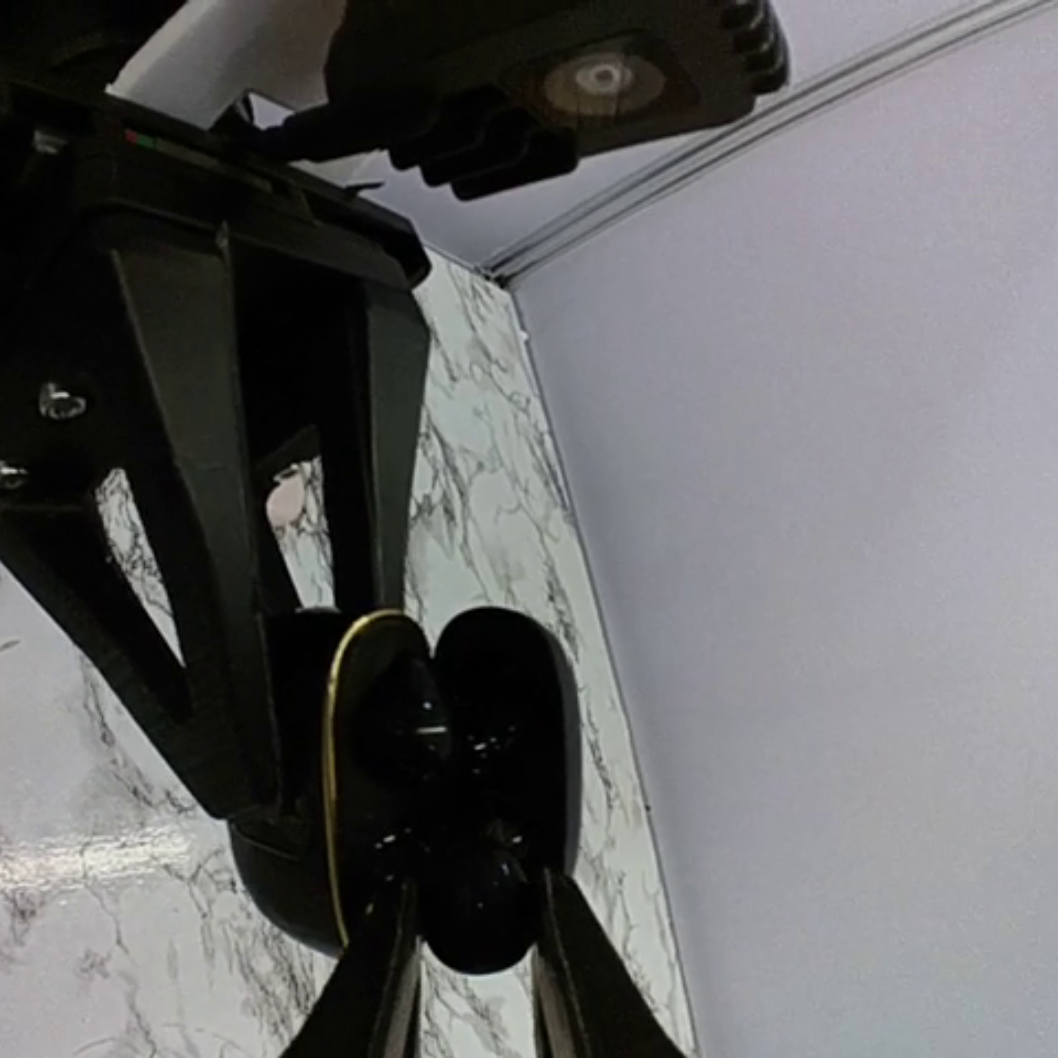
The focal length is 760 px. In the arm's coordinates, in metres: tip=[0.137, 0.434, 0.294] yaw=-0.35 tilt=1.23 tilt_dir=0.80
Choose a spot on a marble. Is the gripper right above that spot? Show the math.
Marble: pixel (7, 882)
Going straight down, the gripper lands at: (479, 909)
Offset right in the image ≈ 0.017 m (as if seen from straight overhead; perspective puts the point's pixel left of the landing spot)
Offset up in the image ≈ 0.008 m
Image right, in the arm's axes = (cos(yaw), sin(yaw)) = (cos(-0.35), sin(-0.35)) = (0.939, -0.343)
Image up, in the arm's axes = (-sin(yaw), cos(yaw)) = (0.343, 0.939)
Move = offset right × image right + offset up × image up = 0.017 × (0.939, -0.343) + 0.008 × (0.343, 0.939) = (0.019, 0.002) m
Goal = tip + move = (0.137, 0.434) + (0.019, 0.002) = (0.156, 0.436) m
Length of the move = √(0.019² + 0.002²) = 0.019 m
Lined up (within 0.02 m)? 0.019 < 0.02, so yes
